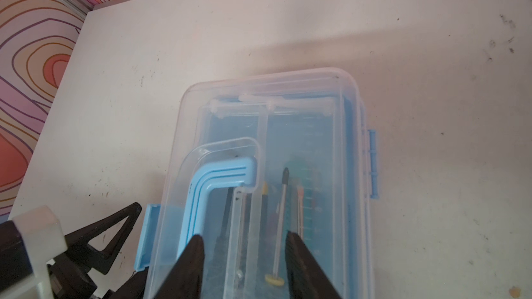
Under 10 cm from my fingertips to the blue handle @ x=211, y=184? Reply YES or NO.
YES
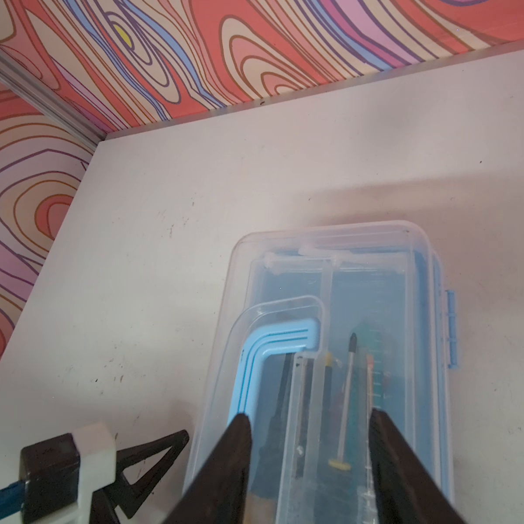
Under 7 cm from my fingertips to the blue handle @ x=254, y=344? Reply YES or NO.
NO
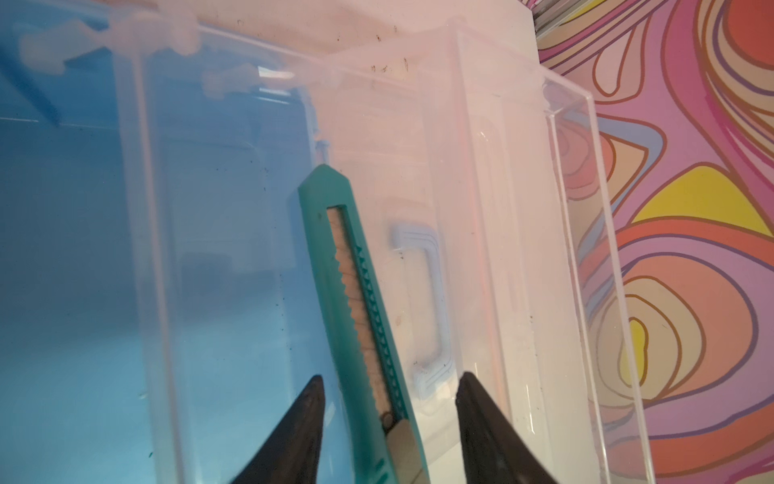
Under 4.4 cm from my fingertips to the teal utility knife @ x=335, y=234? Reply YES or NO.
NO
